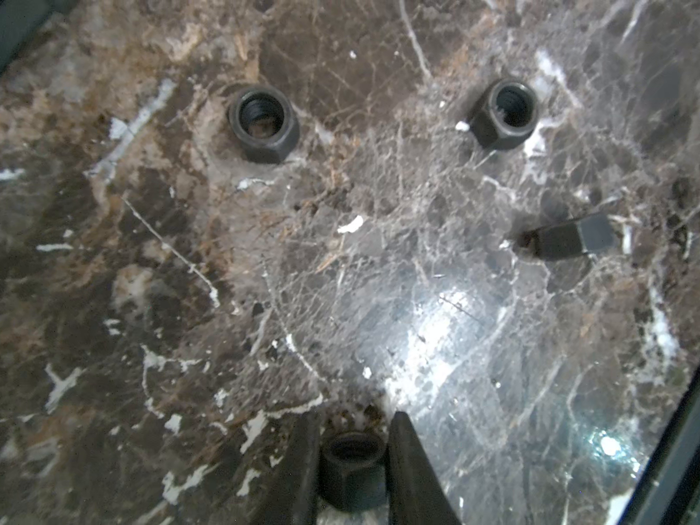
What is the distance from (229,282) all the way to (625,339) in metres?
0.154

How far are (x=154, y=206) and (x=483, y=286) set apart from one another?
0.121 meters

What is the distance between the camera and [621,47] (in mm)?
125

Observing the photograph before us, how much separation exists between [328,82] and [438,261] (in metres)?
0.075

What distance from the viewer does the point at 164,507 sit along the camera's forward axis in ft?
0.312

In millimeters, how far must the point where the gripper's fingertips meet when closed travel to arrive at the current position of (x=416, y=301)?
45

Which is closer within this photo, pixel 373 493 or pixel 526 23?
pixel 373 493

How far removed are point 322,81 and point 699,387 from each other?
0.188 meters

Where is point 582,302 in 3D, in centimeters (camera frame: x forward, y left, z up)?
(11.5, -9.2, -1.5)

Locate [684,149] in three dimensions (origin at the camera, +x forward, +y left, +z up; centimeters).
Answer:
(12.5, -14.5, 4.6)

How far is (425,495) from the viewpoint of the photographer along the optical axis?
2.48 inches

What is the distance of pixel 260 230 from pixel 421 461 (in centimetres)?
8.1

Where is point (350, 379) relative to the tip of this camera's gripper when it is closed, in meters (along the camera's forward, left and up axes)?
(0.008, 0.001, 0.012)

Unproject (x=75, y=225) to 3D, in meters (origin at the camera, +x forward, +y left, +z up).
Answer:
(0.098, 0.091, 0.012)

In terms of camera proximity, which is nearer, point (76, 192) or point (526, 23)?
point (76, 192)

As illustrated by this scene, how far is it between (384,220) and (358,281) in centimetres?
2.3

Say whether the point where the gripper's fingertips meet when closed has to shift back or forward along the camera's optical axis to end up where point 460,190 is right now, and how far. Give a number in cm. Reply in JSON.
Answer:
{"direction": "forward", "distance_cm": 1.8}

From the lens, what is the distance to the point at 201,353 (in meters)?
0.099

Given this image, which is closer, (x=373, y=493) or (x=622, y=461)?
(x=373, y=493)

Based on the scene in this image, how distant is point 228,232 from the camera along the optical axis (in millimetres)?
103

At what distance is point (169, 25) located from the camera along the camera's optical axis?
0.347ft

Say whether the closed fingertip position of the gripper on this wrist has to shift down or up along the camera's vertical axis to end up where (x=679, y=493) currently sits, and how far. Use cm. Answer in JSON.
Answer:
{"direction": "down", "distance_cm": 3.4}

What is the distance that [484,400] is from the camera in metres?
0.109

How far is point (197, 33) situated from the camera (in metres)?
0.107

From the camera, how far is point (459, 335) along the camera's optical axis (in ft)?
0.358
